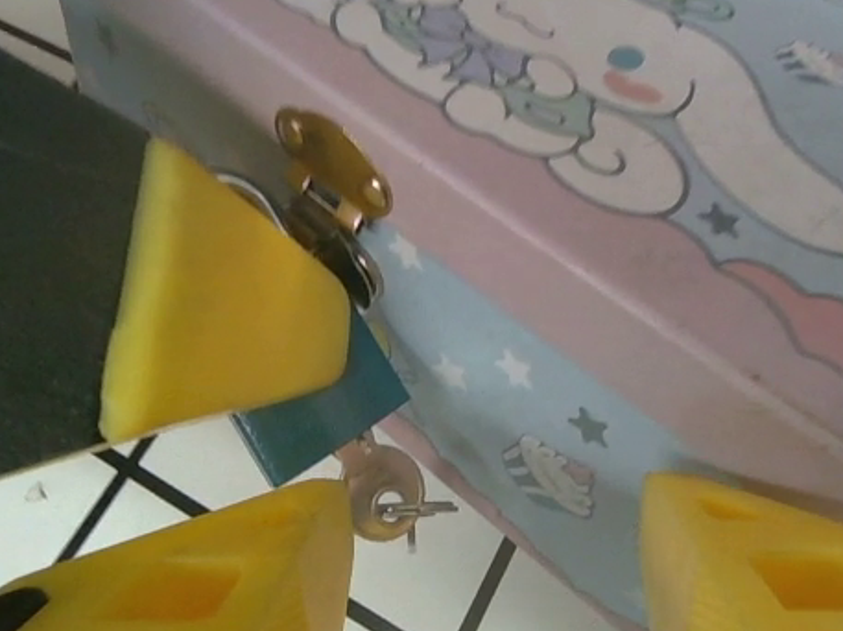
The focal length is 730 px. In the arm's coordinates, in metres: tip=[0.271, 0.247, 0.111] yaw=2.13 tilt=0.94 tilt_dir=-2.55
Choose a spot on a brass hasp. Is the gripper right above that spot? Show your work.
Brass hasp: pixel (332, 174)
Where the gripper would land: (513, 567)
Error right in the picture: about -0.022 m
Error up in the picture: about 0.046 m
Picture right, in the arm's axes = (cos(yaw), sin(yaw)) = (cos(2.13), sin(2.13)) = (-0.531, 0.848)
Picture up, in the arm's axes = (-sin(yaw), cos(yaw)) = (-0.848, -0.531)
Move = error right * picture right + error up * picture up = -0.022 * (-0.531, 0.848) + 0.046 * (-0.848, -0.531) = (-0.027, -0.043) m
Target = tip + move = (0.271, 0.247) + (-0.027, -0.043) = (0.244, 0.204) m
Length of the move = sqrt((-0.027)^2 + (-0.043)^2) = 0.051 m
Lined up (within 0.02 m)? 0.051 >= 0.02, so no
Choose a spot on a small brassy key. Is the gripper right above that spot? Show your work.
Small brassy key: pixel (379, 500)
Where the gripper would land: (513, 567)
Error right in the picture: about -0.018 m
Error up in the picture: about 0.004 m
Picture right, in the arm's axes = (cos(yaw), sin(yaw)) = (cos(2.13), sin(2.13)) = (-0.531, 0.848)
Picture up, in the arm's axes = (-sin(yaw), cos(yaw)) = (-0.848, -0.531)
Move = error right * picture right + error up * picture up = -0.018 * (-0.531, 0.848) + 0.004 * (-0.848, -0.531) = (0.006, -0.017) m
Target = tip + move = (0.271, 0.247) + (0.006, -0.017) = (0.277, 0.230) m
Length of the move = sqrt(0.006^2 + (-0.017)^2) = 0.018 m
Lined up (within 0.02 m)? 0.018 < 0.02, so yes
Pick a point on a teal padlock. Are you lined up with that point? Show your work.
Teal padlock: pixel (318, 412)
Where the gripper would land: (513, 567)
Error right in the picture: about -0.025 m
Error up in the picture: about 0.015 m
Picture right, in the arm's axes = (cos(yaw), sin(yaw)) = (cos(2.13), sin(2.13)) = (-0.531, 0.848)
Picture up, in the arm's axes = (-sin(yaw), cos(yaw)) = (-0.848, -0.531)
Move = error right * picture right + error up * picture up = -0.025 * (-0.531, 0.848) + 0.015 * (-0.848, -0.531) = (0.001, -0.029) m
Target = tip + move = (0.271, 0.247) + (0.001, -0.029) = (0.272, 0.218) m
Length of the move = sqrt(0.001^2 + (-0.029)^2) = 0.029 m
Lined up (within 0.02 m)? 0.029 >= 0.02, so no
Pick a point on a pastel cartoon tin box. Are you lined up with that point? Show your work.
Pastel cartoon tin box: pixel (664, 91)
Where the gripper would land: (513, 567)
Error right in the picture: about 0.031 m
Error up in the picture: about 0.066 m
Picture right, in the arm's axes = (cos(yaw), sin(yaw)) = (cos(2.13), sin(2.13)) = (-0.531, 0.848)
Picture up, in the arm's axes = (-sin(yaw), cos(yaw)) = (-0.848, -0.531)
Move = error right * picture right + error up * picture up = 0.031 * (-0.531, 0.848) + 0.066 * (-0.848, -0.531) = (-0.072, -0.009) m
Target = tip + move = (0.271, 0.247) + (-0.072, -0.009) = (0.199, 0.238) m
Length of the move = sqrt((-0.072)^2 + (-0.009)^2) = 0.073 m
Lined up (within 0.02 m)? 0.073 >= 0.02, so no
